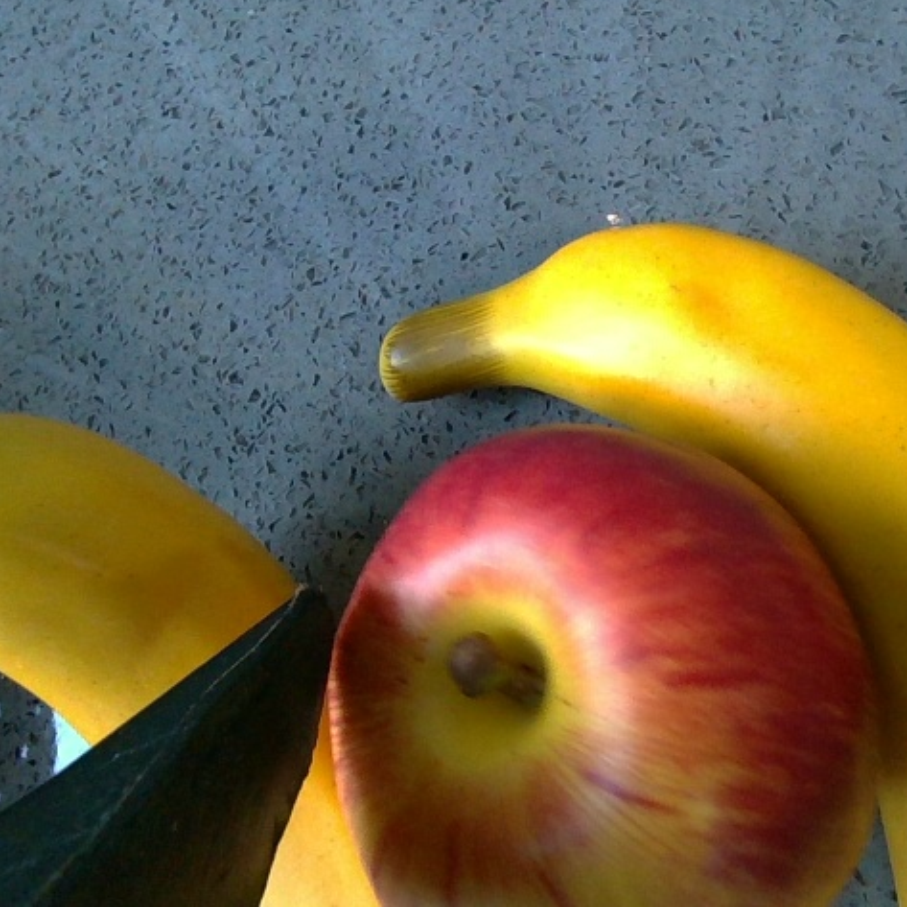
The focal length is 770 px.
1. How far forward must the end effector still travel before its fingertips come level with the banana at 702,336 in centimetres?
4.2
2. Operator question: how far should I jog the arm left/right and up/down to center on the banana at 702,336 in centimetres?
right by 1.4, up by 2.3
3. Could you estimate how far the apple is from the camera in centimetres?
8.0
